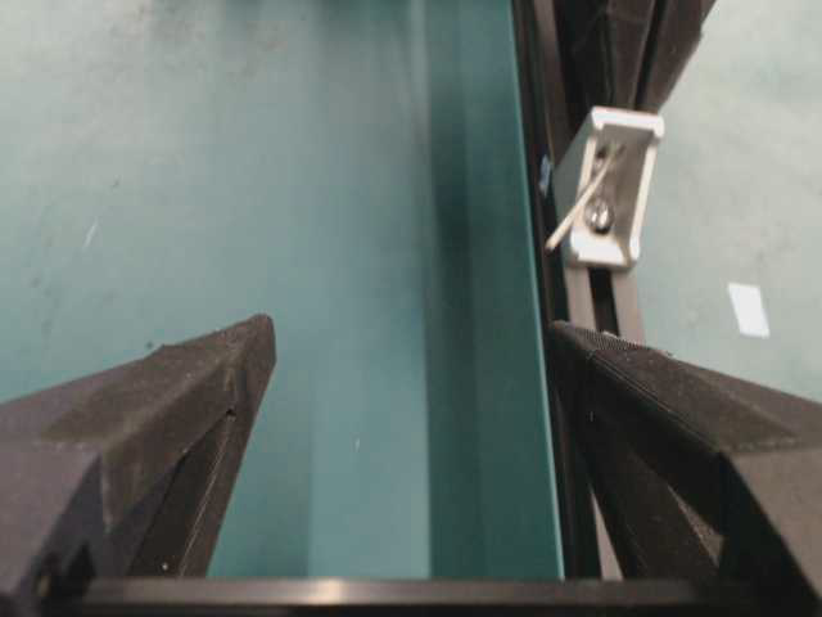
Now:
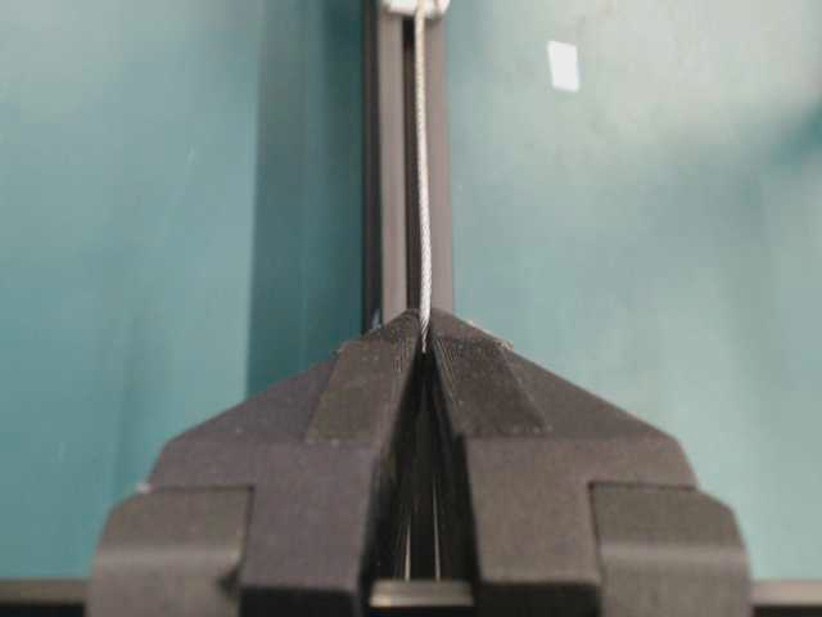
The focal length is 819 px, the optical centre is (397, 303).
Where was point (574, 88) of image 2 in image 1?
[764, 333]
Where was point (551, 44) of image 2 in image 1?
[732, 287]
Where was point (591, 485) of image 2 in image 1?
moved
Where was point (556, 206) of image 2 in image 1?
hidden
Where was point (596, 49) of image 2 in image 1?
[780, 288]
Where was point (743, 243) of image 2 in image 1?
out of view
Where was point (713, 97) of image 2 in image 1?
out of view
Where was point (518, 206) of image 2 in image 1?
hidden
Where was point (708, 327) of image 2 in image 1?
out of view
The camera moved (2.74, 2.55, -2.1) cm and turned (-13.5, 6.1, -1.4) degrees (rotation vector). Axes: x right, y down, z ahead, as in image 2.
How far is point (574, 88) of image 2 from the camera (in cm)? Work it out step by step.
Match in image 1: (764, 333)
Lens distortion: small
With the camera's turn undone = (764, 333) rotated by (13.5, -6.1, 1.4) degrees = (670, 148)
Disparity in x = 670 - 574 = 96 px
Pixels from centre = 670 - 397 = 273 px
Depth = (focal length * move right - pixels from centre * move ahead) / disparity = (819 * 2.74 - 273 * (-2.1)) / 96 = (2244.06 - (-573.3)) / 96 = 2817.36 / 96 = 29.3 cm
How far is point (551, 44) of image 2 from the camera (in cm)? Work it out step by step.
Match in image 1: (732, 287)
Lens distortion: small
With the camera's turn undone = (732, 287) rotated by (13.5, -6.1, 1.4) degrees = (645, 101)
Disparity in x = 645 - 551 = 94 px
Pixels from centre = 645 - 397 = 248 px
Depth = (focal length * move right - pixels from centre * move ahead) / disparity = (819 * 2.74 - 248 * (-2.1)) / 94 = (2244.06 - (-520.8)) / 94 = 2764.86 / 94 = 29.4 cm
